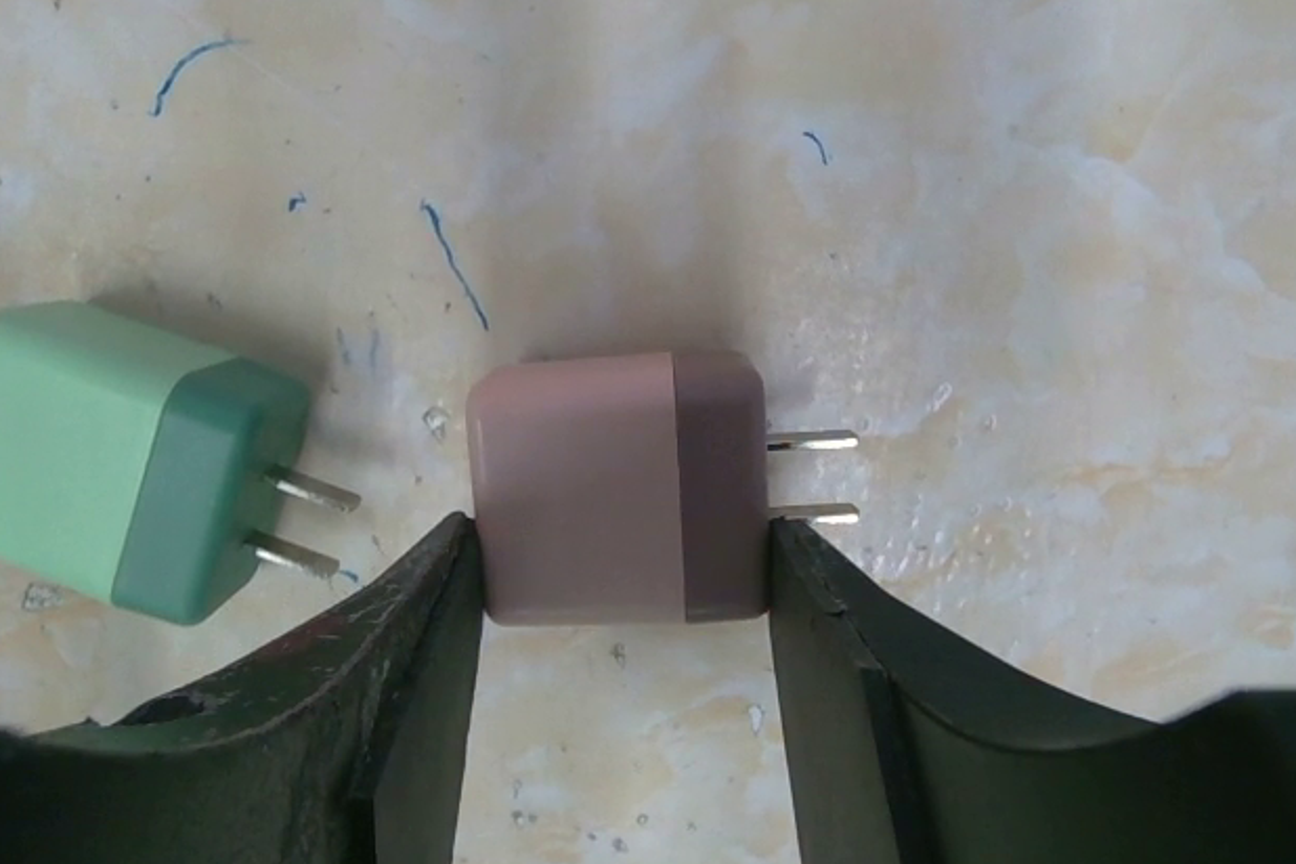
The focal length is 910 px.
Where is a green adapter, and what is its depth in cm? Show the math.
Location: (120, 479)
Opposite edges: (105, 599), (193, 343)
Span in the image = sqrt((193 - 105)^2 + (599 - 343)^2) = 271 px
True span ≈ 4.3 cm
Distance from the camera = focal length * true span / span in the image = 910 * 4.3 / 271 = 14.4 cm
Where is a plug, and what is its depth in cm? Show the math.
Location: (619, 443)
Opposite edges: (660, 353), (666, 621)
Span in the image = sqrt((666 - 660)^2 + (621 - 353)^2) = 268 px
True span ≈ 4.0 cm
Distance from the camera = focal length * true span / span in the image = 910 * 4.0 / 268 = 13.6 cm
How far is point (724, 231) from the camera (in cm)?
15.9
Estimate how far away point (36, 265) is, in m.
0.158
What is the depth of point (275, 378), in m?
0.155
